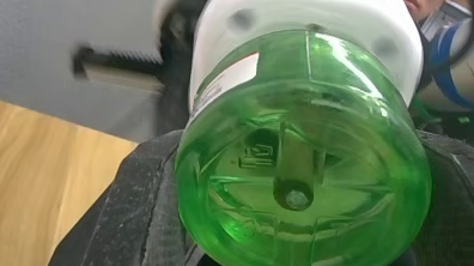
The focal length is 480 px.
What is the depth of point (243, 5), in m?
0.11
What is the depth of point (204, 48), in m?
0.12
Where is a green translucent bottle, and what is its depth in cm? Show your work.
Location: (305, 180)
Edges: (177, 158), (425, 158)
Size in the image = 425 - 177 = 248 px
Real size ≈ 4.0 cm
Distance = focal length × real size / size in the image = 480 × 4.0 / 248 = 7.7 cm
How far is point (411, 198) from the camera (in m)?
0.08
